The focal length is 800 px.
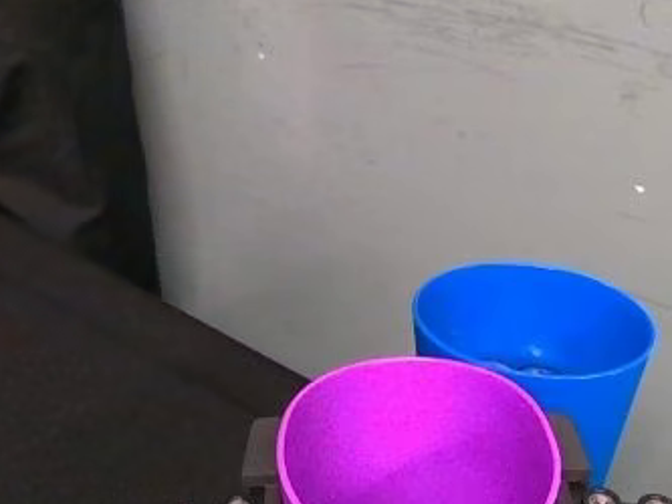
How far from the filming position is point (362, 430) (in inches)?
6.12

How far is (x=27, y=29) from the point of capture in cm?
72.7

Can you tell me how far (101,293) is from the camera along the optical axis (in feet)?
1.832

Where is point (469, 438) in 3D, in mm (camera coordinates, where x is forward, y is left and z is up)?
(153, -25, -35)

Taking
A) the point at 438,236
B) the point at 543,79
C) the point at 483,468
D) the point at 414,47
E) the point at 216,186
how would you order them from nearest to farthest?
1. the point at 483,468
2. the point at 543,79
3. the point at 414,47
4. the point at 438,236
5. the point at 216,186

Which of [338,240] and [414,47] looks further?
[338,240]

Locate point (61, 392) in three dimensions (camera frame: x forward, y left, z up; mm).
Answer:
(472, 159, -81)

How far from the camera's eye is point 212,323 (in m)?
1.099

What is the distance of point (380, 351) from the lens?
2.853 ft

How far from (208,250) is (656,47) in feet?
2.120

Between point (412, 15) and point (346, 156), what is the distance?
174 millimetres

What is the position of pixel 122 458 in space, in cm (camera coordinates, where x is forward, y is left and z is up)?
(42.4, 11.1, -10.7)

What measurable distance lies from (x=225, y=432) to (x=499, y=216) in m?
0.335

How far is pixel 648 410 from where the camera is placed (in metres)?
0.654

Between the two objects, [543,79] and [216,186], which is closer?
[543,79]

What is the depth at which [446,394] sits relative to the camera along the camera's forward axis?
152 millimetres

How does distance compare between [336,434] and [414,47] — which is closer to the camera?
[336,434]

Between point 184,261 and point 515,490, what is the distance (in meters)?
0.965

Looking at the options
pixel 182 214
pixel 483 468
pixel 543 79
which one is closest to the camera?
pixel 483 468

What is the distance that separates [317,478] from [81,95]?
0.709 m

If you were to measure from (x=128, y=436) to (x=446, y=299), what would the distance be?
27.8cm

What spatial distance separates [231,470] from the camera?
413 mm

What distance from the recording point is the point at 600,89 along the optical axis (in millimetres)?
561
